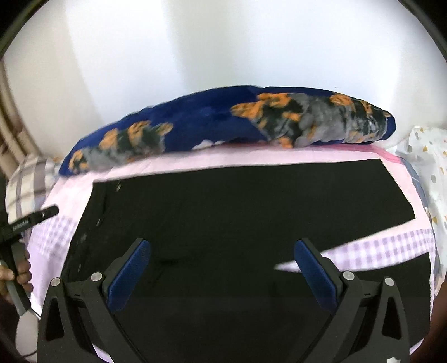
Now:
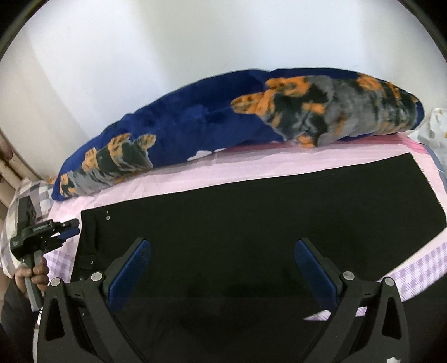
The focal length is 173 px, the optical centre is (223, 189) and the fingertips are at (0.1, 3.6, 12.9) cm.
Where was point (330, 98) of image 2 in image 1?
[304, 110]
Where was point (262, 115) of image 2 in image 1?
[252, 119]
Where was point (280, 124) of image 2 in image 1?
[265, 127]
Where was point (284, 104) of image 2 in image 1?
[269, 111]
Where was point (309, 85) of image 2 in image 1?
[289, 100]
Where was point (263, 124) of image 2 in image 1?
[252, 126]
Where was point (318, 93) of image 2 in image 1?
[296, 105]
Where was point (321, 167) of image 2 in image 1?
[297, 161]
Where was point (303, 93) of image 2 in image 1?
[284, 105]
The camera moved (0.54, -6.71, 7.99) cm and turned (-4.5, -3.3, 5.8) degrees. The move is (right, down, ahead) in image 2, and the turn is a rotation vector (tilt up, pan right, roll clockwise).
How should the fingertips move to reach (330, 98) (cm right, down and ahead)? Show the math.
Match in image 1: (304, 110)
Lens distortion: too large to triangulate
Depth ≈ 19.7 cm
Right of the camera ≈ 16.1 cm
Down from the camera ≈ -13.8 cm
From the fingertips = (right, down, depth) − fingertips = (16.1, -13.8, 19.7) − (0.1, 3.6, 12.9) = (16.0, -17.4, 6.8) cm
Would the fingertips close on that exact spot? no
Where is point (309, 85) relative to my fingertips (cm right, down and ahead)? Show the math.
Match in image 1: (289, 100)
Lens distortion: too large to triangulate
Depth ≈ 19.6 cm
Right of the camera ≈ 12.6 cm
Down from the camera ≈ -15.3 cm
From the fingertips = (right, down, depth) − fingertips = (12.6, -15.3, 19.6) − (0.1, 3.6, 12.9) = (12.5, -18.9, 6.7) cm
Would the fingertips close on that exact spot? no
